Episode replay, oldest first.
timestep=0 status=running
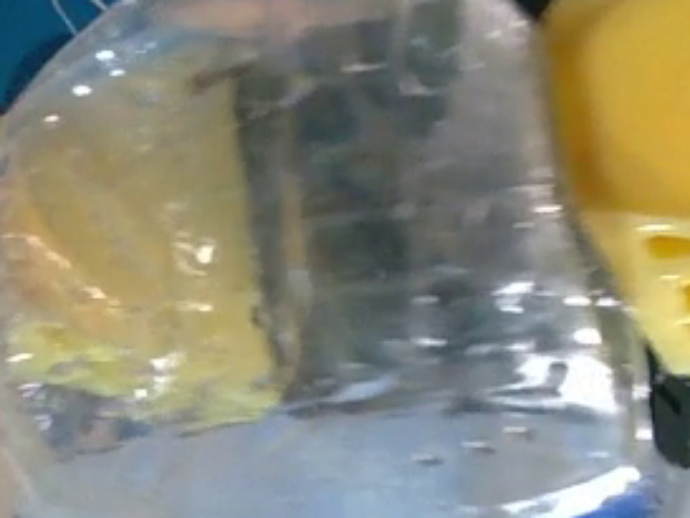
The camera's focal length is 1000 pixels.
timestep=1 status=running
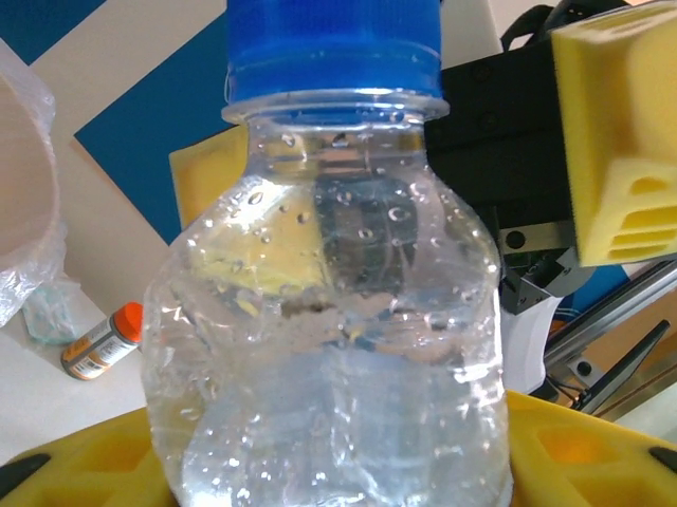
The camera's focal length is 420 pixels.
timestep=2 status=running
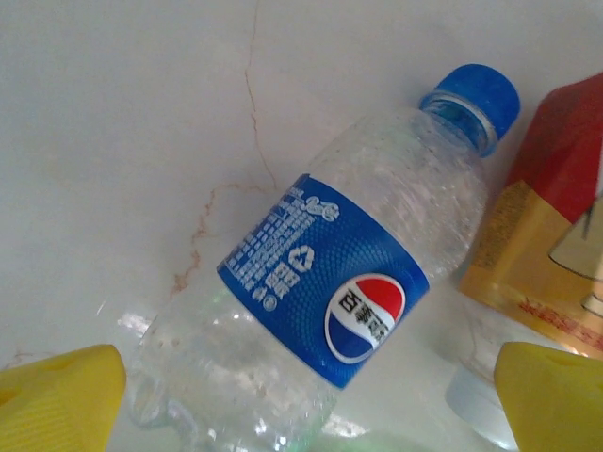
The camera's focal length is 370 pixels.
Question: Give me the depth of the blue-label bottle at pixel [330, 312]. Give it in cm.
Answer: 9.8cm

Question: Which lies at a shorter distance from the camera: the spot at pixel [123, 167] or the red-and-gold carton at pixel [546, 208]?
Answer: the red-and-gold carton at pixel [546, 208]

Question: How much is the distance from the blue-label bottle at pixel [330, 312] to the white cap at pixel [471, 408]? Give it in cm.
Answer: 7.5cm

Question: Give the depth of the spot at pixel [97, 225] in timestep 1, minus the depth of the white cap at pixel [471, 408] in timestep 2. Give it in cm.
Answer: 54.6cm

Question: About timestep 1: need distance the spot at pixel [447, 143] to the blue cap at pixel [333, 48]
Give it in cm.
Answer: 7.8cm

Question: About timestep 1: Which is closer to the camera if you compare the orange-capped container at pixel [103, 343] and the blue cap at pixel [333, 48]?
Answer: the blue cap

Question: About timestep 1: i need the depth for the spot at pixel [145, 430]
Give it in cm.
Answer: 7.1cm

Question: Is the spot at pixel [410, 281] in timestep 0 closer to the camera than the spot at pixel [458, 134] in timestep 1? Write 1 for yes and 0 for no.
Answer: 1

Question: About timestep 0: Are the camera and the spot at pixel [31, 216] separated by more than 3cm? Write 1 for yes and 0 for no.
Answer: 1

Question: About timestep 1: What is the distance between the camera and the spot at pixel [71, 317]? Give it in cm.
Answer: 57.2cm

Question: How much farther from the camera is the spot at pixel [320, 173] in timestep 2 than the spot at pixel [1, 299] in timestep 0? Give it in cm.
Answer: 3.6cm

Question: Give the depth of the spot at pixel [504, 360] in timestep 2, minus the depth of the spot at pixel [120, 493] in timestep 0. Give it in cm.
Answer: 2.1cm

